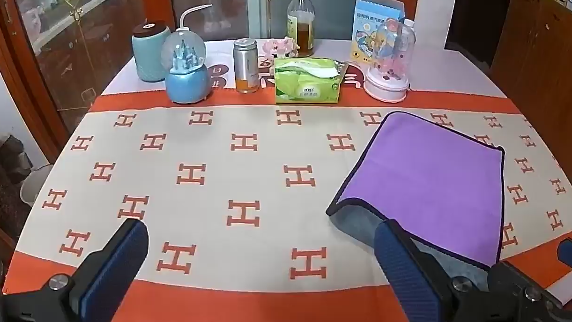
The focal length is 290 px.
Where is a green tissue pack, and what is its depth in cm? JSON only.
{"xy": [308, 80], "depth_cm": 56.2}
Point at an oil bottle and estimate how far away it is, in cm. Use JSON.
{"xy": [300, 22], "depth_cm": 69.9}
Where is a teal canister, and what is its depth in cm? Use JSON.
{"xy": [150, 49], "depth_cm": 63.5}
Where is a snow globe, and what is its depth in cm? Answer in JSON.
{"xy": [187, 72], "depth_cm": 57.5}
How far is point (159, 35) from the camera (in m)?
0.63
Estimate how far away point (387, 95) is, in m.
0.59
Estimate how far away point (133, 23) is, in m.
0.89
